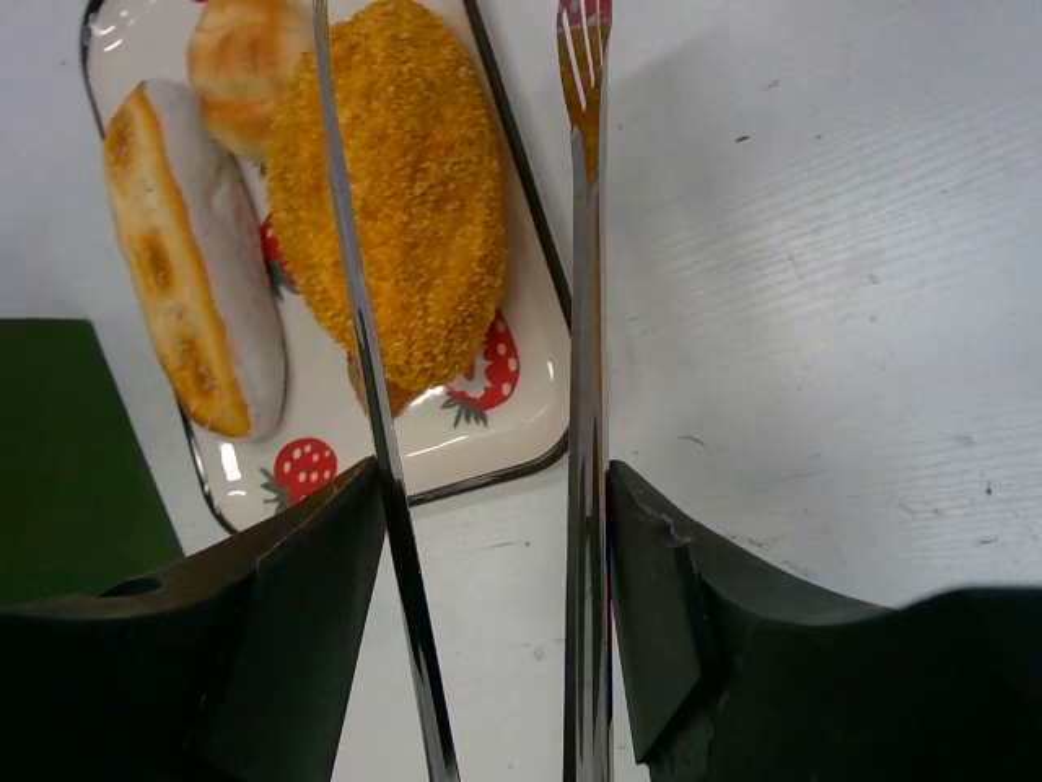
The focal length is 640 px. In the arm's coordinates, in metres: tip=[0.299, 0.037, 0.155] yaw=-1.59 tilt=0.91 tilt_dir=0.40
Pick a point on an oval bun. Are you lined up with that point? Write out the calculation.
Oval bun: at (199, 269)
Spot straight below the gripper: (658, 416)
Gap right in the image: about -0.232 m
Gap up in the image: about 0.069 m
Image right, in the arm's axes = (cos(yaw), sin(yaw)) = (cos(-1.59), sin(-1.59)) = (-0.019, -1.000)
Image up, in the arm's axes = (-sin(yaw), cos(yaw)) = (1.000, -0.019)
Move = gap right * image right + gap up * image up = -0.232 * (-0.019, -1.000) + 0.069 * (1.000, -0.019) = (0.073, 0.231) m
New position = tip + move = (0.299, 0.037) + (0.073, 0.231) = (0.372, 0.268) m
Length of the move = sqrt(0.073^2 + 0.231^2) = 0.242 m
Lined up (within 0.02 m)? 0.242 >= 0.02, so no
